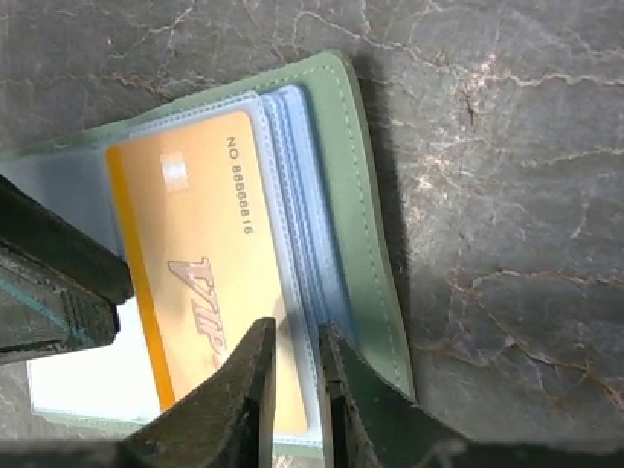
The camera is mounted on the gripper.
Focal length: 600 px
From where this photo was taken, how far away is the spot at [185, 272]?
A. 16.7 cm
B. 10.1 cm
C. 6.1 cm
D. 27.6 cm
A
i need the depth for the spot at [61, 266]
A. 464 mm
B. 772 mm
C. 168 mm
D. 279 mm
C
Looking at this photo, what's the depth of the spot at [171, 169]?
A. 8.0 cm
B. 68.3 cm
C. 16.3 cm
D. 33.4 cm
C
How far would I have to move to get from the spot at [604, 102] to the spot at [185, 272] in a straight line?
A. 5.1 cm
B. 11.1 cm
B
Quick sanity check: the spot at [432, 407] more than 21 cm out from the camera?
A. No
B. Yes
A
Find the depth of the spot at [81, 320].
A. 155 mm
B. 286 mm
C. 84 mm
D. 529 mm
A
